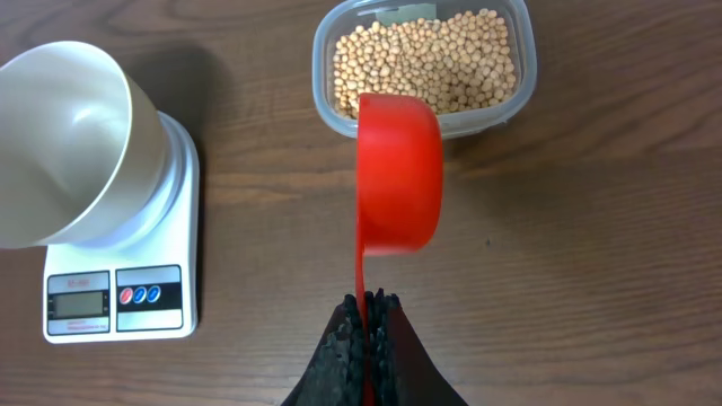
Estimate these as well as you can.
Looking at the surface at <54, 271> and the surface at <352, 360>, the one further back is the surface at <54, 271>.
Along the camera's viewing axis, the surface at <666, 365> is 25.3 cm out.
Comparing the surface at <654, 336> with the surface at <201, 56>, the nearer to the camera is the surface at <654, 336>.
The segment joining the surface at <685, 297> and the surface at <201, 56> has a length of 48.2 cm.
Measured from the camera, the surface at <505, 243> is 29.2 cm away.
